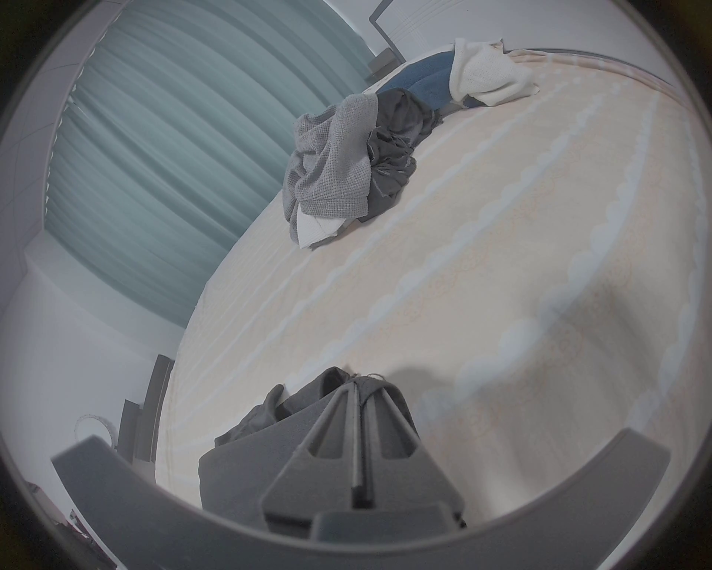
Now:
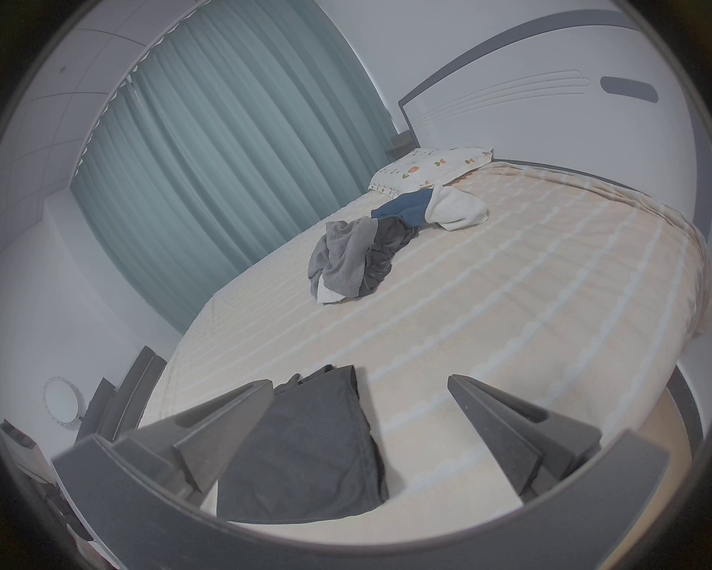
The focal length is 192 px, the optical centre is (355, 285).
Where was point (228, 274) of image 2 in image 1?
[220, 258]
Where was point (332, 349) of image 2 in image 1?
[334, 327]
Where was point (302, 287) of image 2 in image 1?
[282, 239]
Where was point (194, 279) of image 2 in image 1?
[186, 273]
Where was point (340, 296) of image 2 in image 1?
[335, 223]
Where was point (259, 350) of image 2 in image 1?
[234, 342]
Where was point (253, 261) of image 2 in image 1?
[240, 235]
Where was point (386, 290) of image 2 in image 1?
[422, 192]
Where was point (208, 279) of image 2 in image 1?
[200, 268]
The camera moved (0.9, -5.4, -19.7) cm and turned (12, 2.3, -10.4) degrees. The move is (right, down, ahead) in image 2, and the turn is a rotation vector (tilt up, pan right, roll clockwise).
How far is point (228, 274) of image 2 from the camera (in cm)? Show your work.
In image 1: (220, 258)
Lens distortion: too large to triangulate
Estimated depth ≈ 168.5 cm
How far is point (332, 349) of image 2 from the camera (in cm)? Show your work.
In image 1: (334, 327)
Lens distortion: small
Corrected for the turn = (334, 327) rotated by (-12, -2.3, 10.4) degrees = (313, 366)
Shift in x = 313 − 332 = -19 px
Pixels from centre = 313 − 355 = -42 px
Depth = (focal length × move right − pixels from centre × move ahead) / shift = (192 × 0.9 − (-42) × (-19.7)) / (-19) = (172.8 − 827.4) / (-19) = -654.6 / (-19) = 34.5 cm
